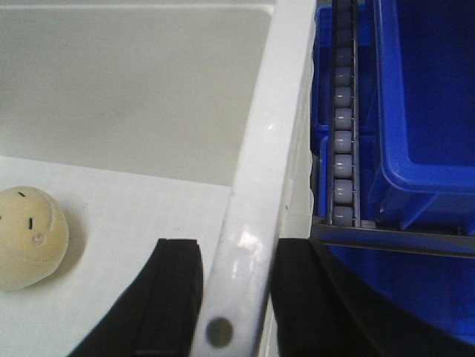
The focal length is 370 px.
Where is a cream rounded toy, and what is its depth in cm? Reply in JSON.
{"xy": [30, 238], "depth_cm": 30.7}
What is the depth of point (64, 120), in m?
0.310
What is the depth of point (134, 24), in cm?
19.5
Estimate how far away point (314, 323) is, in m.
0.078
